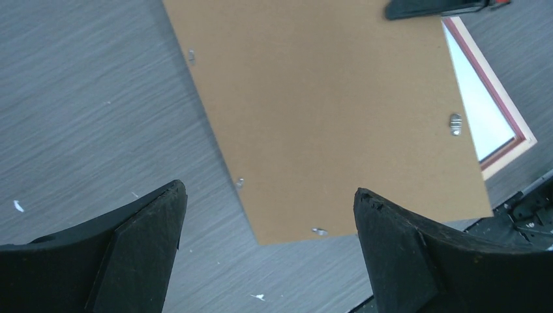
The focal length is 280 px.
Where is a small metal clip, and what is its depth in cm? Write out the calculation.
Pixel: (456, 120)
Endpoints: (456, 113), (456, 135)
Span in pixels = 135 - 113 = 22 px
Physical span ~ 2.3 cm
Distance from the camera = focal length * physical span / span in pixels = 280 * 2.3 / 22 = 29.3 cm
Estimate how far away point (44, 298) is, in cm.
6.0
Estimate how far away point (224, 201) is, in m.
0.435
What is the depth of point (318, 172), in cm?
36.4
